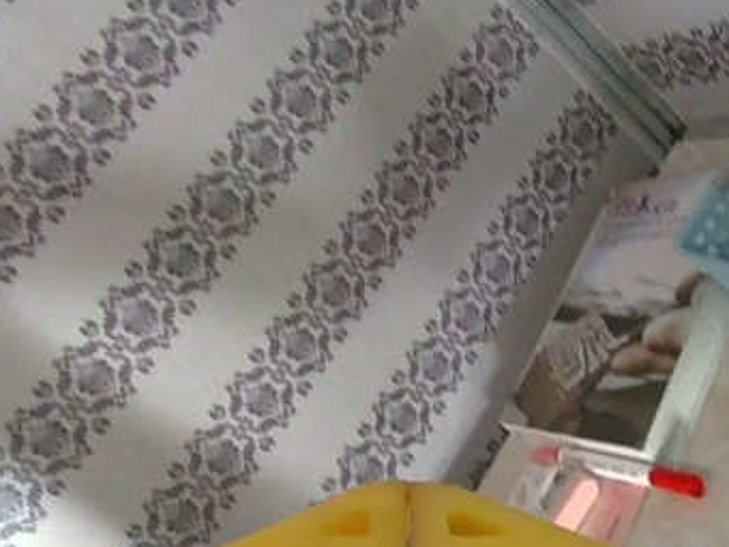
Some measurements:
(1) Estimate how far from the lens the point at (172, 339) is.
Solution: The camera is 74.2 centimetres from the point at (172, 339).
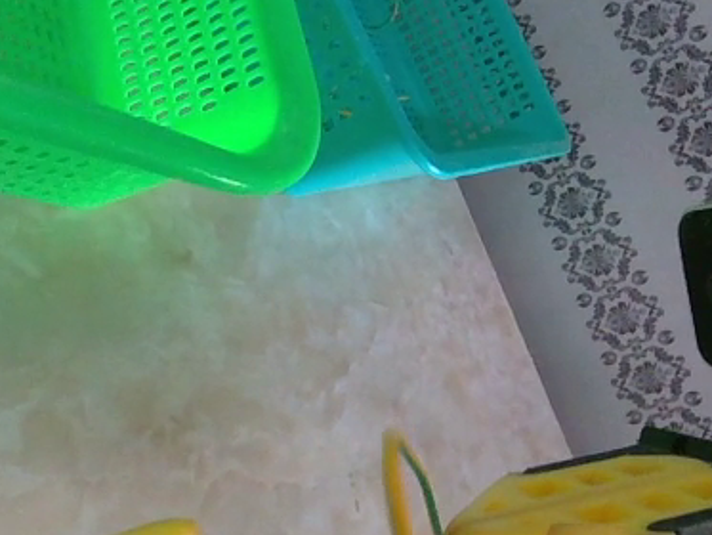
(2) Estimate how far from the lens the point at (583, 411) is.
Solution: The camera is 72.3 centimetres from the point at (583, 411).
